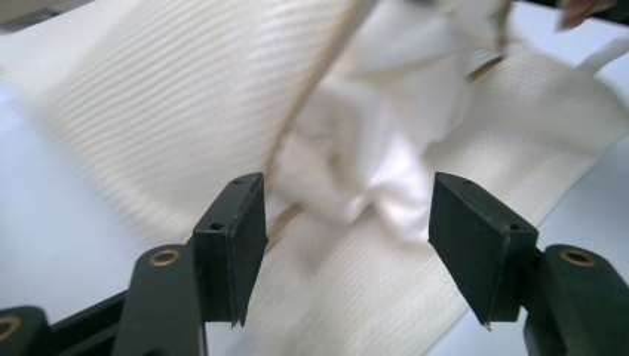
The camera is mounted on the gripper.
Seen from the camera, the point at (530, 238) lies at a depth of 6.9 cm.
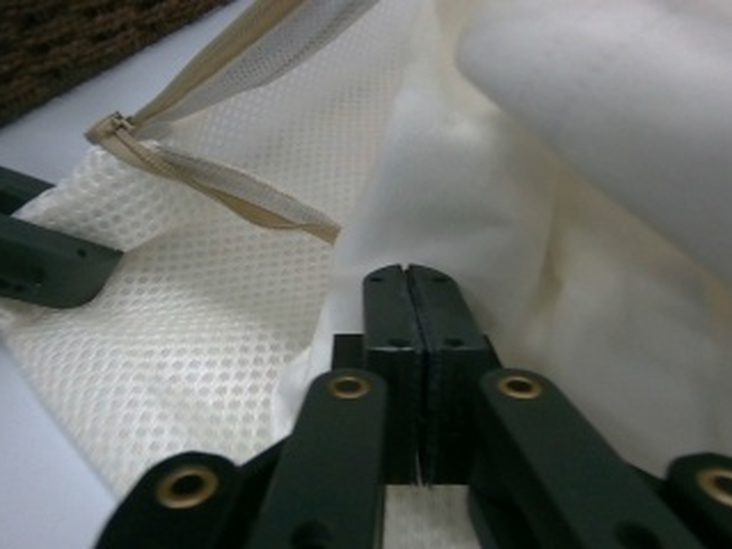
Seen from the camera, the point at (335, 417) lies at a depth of 6.4 cm.
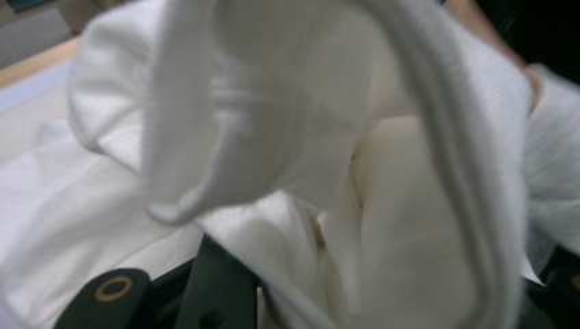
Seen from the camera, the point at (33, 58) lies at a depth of 38.9 cm.
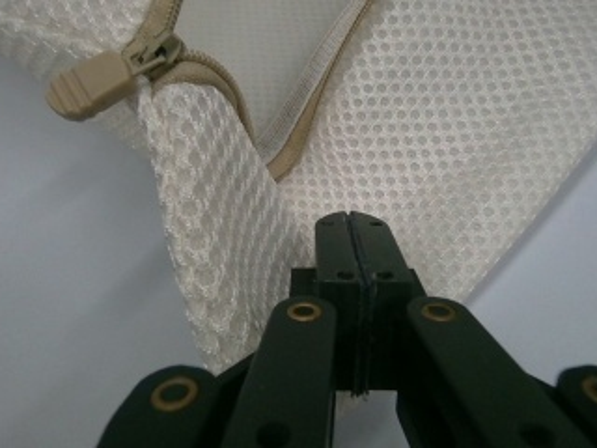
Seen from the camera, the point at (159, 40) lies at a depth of 7.2 cm.
